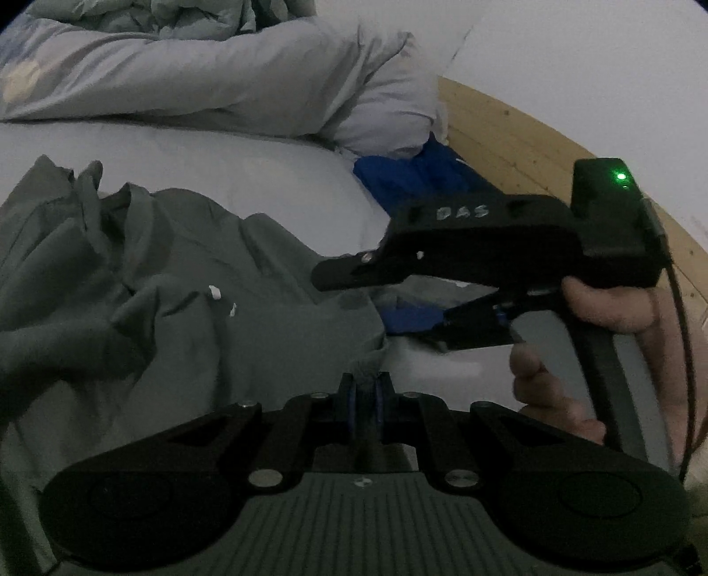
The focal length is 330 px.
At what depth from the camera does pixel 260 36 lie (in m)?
0.410

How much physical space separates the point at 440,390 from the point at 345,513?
22.3 centimetres

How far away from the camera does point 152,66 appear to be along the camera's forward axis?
315mm

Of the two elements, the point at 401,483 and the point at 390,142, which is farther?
the point at 390,142

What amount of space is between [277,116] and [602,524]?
0.670 metres

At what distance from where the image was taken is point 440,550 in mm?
39

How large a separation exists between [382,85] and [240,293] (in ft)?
2.095

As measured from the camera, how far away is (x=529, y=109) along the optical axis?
849 millimetres

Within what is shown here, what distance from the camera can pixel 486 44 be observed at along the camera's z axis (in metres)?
0.938

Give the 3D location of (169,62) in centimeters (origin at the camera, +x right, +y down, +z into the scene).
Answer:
(-28.4, -34.5, 32.9)

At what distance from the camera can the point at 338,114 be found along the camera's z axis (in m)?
0.661

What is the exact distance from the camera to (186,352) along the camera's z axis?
0.162 meters

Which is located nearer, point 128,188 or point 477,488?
point 477,488

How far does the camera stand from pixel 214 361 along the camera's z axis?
16.8cm

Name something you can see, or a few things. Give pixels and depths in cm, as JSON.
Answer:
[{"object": "light-blue duvet", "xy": [221, 75], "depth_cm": 39.3}, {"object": "grey-green garment", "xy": [146, 284], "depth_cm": 17.2}]

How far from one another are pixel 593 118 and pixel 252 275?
3.334ft

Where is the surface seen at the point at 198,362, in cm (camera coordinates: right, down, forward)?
(-8.9, 3.4, 16.1)
